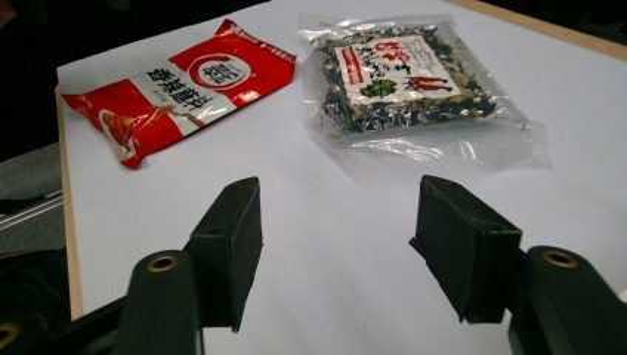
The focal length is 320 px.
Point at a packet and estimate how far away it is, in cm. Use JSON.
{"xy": [405, 96], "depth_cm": 28.4}
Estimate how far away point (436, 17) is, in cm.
40.1
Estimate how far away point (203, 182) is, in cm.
26.1
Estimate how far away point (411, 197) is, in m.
0.23
